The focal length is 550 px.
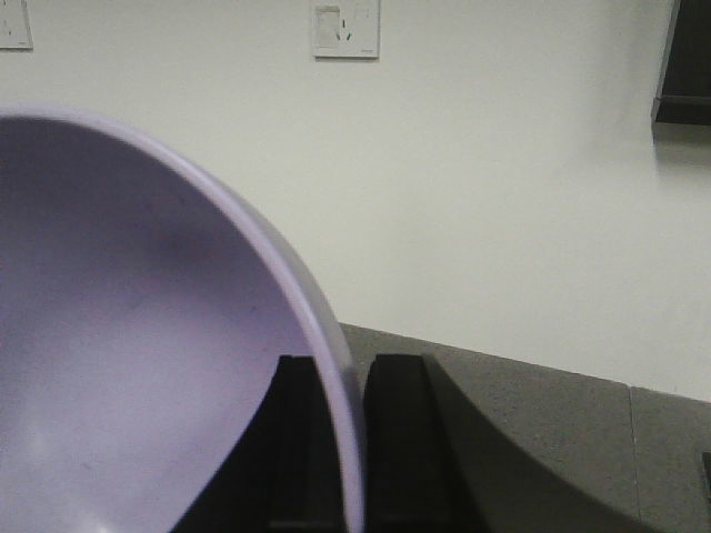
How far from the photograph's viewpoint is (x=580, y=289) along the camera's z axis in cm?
64.7

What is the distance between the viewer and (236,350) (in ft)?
0.497

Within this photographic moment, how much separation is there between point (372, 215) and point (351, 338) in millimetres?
170

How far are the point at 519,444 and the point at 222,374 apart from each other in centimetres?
46.9

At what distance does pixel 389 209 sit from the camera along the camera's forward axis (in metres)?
0.711

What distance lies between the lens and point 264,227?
0.097m

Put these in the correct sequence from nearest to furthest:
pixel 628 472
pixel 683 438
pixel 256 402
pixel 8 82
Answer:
pixel 256 402 < pixel 628 472 < pixel 683 438 < pixel 8 82

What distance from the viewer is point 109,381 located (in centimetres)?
16.1

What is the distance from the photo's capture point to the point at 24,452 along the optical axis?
0.155m

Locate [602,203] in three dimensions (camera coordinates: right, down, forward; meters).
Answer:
(0.268, -0.050, 0.611)

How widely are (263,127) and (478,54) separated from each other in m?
0.297

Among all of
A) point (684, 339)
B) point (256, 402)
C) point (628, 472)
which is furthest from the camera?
point (684, 339)

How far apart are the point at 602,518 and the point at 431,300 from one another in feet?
2.181

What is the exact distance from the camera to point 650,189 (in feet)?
1.933

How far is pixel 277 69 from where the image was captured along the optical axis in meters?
0.717

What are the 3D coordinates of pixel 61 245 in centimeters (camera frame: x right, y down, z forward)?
(-7.9, -0.1, 14.8)

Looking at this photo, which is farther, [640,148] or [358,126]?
[358,126]

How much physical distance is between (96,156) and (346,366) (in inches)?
2.89

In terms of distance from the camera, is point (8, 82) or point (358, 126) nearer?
point (358, 126)

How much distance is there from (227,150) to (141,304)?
656 mm

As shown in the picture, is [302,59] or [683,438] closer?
[683,438]

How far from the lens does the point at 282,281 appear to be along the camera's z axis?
8.9 centimetres

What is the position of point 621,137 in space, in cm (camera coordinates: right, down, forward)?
(27.6, -11.8, 58.5)
